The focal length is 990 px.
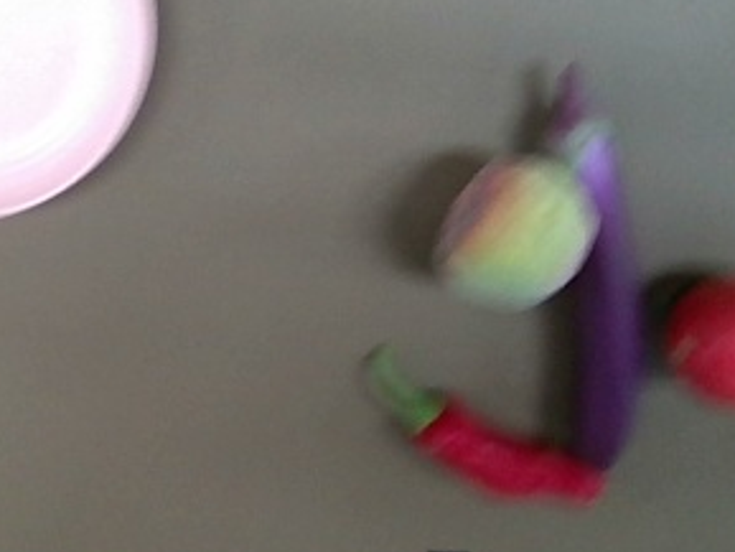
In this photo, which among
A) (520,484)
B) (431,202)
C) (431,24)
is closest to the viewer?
(431,24)

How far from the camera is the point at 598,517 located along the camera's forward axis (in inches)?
27.14

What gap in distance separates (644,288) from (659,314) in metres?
0.021

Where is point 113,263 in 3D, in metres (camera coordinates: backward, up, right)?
(-0.547, 0.007, -0.144)

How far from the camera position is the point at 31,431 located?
22.53 inches

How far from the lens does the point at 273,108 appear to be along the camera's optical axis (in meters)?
0.539

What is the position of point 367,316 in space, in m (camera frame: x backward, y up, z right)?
(-0.598, -0.024, -0.002)

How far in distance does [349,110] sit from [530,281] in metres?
0.133

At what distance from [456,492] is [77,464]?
24.3 centimetres

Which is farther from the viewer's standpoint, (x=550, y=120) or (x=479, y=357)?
(x=479, y=357)

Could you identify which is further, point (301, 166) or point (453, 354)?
point (453, 354)

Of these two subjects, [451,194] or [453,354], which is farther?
[453,354]

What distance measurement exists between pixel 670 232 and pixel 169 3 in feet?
1.073

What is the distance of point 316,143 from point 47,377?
209mm

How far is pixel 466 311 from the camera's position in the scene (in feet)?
2.010

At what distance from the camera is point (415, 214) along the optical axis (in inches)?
22.93

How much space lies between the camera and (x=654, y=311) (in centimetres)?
64.3

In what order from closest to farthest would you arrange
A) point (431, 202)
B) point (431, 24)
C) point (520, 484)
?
point (431, 24), point (431, 202), point (520, 484)

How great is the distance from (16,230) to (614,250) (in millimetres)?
332

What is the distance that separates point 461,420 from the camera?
0.608 metres

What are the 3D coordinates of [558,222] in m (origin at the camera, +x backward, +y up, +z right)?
(-0.527, 0.028, 0.095)

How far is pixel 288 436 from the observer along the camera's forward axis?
615mm

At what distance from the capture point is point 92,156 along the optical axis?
19.73 inches
